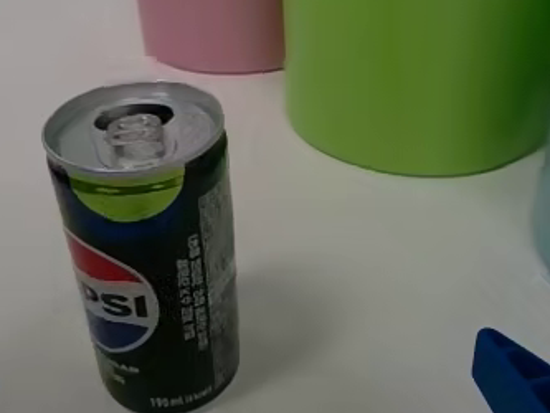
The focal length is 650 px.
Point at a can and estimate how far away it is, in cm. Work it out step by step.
Pixel: (146, 246)
Edges: (73, 263), (234, 236)
Apparent size = sqrt((234 - 73)^2 + (263 - 236)^2) = 163 px
Actual size ≈ 4.9 cm
Depth = focal length * actual size / apparent size = 650 * 4.9 / 163 = 19.5 cm
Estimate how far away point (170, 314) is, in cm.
19.6
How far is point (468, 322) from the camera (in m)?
0.26
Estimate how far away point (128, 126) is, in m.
0.19
